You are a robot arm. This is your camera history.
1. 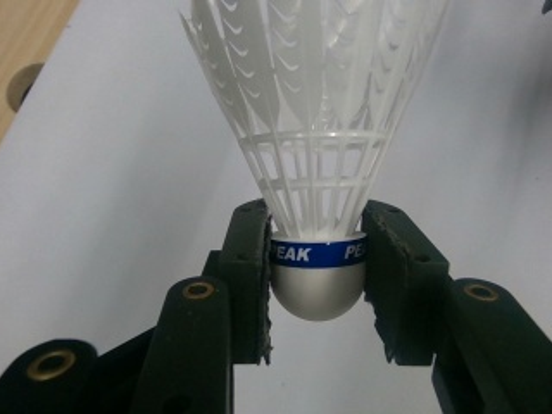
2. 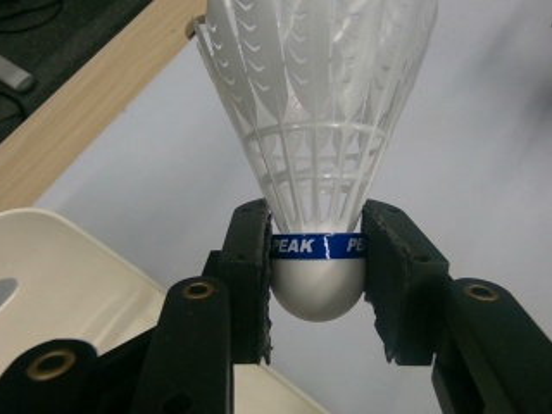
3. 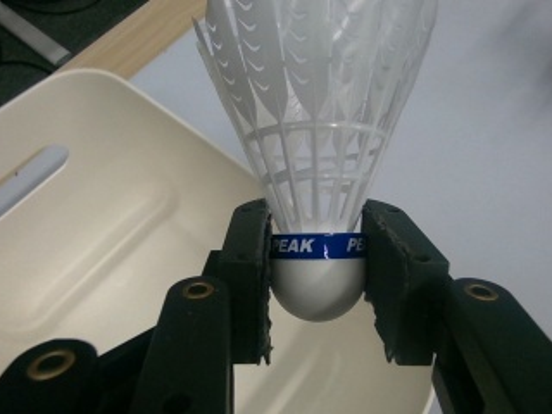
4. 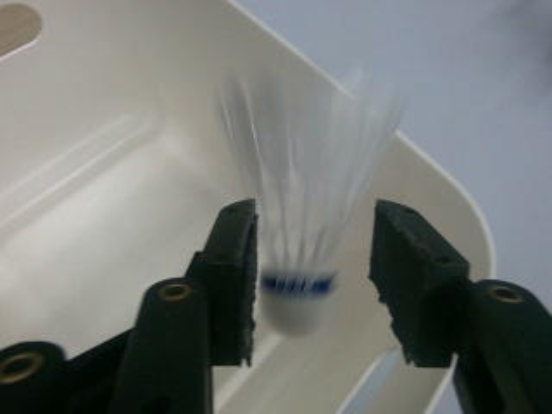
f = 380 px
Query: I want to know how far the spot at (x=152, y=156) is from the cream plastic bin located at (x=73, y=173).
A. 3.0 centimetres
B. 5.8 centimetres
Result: B
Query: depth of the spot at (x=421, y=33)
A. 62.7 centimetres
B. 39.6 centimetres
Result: B
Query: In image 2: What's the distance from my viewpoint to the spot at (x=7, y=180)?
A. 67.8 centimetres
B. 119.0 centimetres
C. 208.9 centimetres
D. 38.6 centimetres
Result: D
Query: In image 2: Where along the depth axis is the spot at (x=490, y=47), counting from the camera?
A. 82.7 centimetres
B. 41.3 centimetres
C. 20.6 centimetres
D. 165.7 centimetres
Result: B
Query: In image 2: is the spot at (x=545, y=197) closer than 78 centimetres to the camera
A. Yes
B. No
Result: A
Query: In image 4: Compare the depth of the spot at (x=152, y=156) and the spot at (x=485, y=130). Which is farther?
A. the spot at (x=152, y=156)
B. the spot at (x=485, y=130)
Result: B
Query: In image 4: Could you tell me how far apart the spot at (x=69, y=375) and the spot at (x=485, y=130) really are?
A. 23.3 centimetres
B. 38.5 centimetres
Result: B
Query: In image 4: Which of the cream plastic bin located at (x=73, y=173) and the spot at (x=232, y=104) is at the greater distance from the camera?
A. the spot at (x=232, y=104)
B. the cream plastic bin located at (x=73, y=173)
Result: B
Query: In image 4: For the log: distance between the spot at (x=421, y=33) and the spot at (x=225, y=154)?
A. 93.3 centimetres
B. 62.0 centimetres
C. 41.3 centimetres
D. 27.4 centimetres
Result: D
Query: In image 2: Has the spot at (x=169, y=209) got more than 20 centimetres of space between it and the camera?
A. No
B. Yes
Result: B
